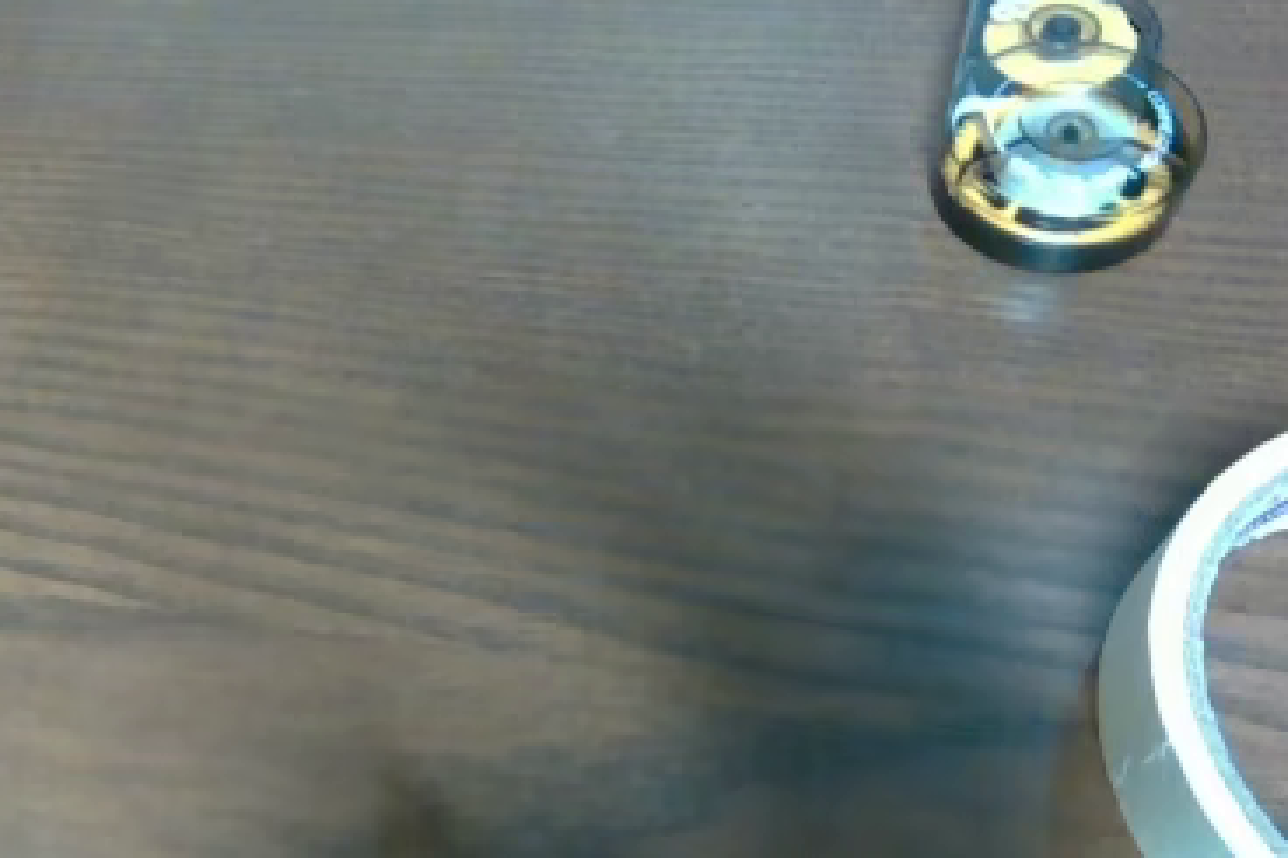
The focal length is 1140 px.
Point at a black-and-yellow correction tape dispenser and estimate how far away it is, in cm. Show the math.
Position in the image: (1072, 120)
Endpoints: (952, 85), (1205, 142)
Span in the image = √((1205 - 952)² + (142 - 85)²) = 259 px
Physical span ≈ 4.8 cm
Depth = focal length × physical span / span in the image = 1140 × 4.8 / 259 = 21.1 cm
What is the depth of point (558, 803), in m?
0.183
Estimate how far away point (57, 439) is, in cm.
22.8
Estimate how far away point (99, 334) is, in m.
0.239
